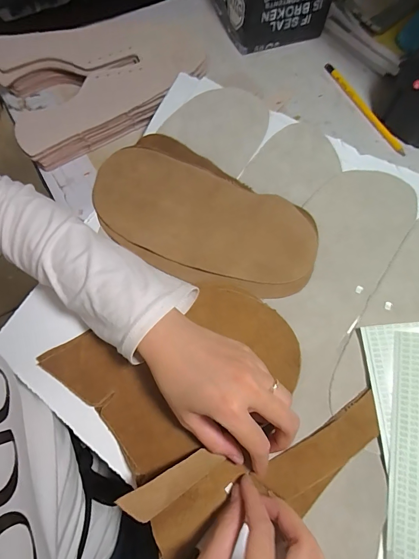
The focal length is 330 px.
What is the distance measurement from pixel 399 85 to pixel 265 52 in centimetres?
19.7

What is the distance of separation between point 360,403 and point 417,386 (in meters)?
0.048

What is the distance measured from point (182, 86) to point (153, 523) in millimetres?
445

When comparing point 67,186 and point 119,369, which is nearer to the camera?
point 119,369

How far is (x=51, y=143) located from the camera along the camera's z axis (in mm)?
366

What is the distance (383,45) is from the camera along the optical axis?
462 millimetres

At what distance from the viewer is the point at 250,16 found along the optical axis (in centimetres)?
43.8

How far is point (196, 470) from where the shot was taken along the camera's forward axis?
10.15 inches

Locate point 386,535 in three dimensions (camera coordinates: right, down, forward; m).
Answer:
(0.138, 0.200, 0.258)

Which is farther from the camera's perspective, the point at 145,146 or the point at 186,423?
the point at 145,146

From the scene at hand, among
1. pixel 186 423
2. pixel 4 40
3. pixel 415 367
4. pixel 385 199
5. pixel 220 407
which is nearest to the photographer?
pixel 220 407

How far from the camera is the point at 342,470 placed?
0.274 meters

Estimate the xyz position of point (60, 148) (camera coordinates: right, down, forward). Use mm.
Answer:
(-169, -148, 375)

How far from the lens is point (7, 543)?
178 millimetres

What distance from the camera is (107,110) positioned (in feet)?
1.266

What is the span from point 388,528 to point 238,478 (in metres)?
0.122

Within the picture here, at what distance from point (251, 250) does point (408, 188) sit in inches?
7.18

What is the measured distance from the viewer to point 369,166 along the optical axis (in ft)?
1.200

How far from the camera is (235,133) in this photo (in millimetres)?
373

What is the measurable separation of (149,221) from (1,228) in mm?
136

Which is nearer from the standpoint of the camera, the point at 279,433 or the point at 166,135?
the point at 279,433

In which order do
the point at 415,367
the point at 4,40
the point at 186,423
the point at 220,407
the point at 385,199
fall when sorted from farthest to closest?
the point at 4,40
the point at 385,199
the point at 415,367
the point at 186,423
the point at 220,407

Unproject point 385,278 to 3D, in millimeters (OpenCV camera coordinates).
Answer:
(175, -1, 329)
